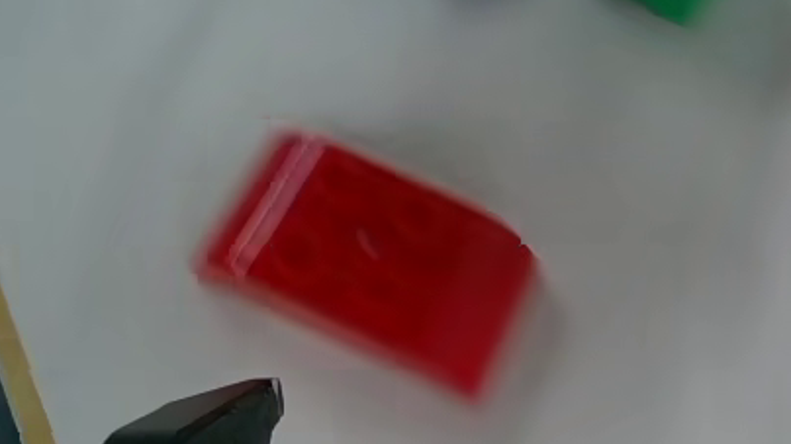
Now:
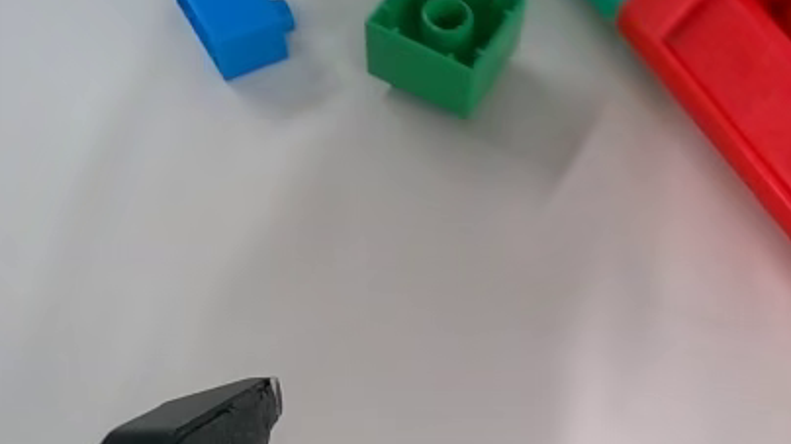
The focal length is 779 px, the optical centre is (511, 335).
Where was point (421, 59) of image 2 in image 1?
out of view
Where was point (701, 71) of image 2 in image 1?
out of view
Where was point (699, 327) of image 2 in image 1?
out of view
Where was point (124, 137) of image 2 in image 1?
[309, 23]
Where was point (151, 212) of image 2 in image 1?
[336, 106]
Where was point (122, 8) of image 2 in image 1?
out of view
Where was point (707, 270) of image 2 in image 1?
out of view
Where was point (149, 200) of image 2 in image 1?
[334, 93]
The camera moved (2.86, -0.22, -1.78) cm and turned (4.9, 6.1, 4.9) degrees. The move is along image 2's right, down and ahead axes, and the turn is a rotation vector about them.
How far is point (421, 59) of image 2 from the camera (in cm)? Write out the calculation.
Same point in image 1: out of view, so can't triangulate
Estimated depth ≈ 20.2 cm
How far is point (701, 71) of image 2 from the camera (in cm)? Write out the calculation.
Same point in image 1: out of view, so can't triangulate
Estimated depth ≈ 19.5 cm
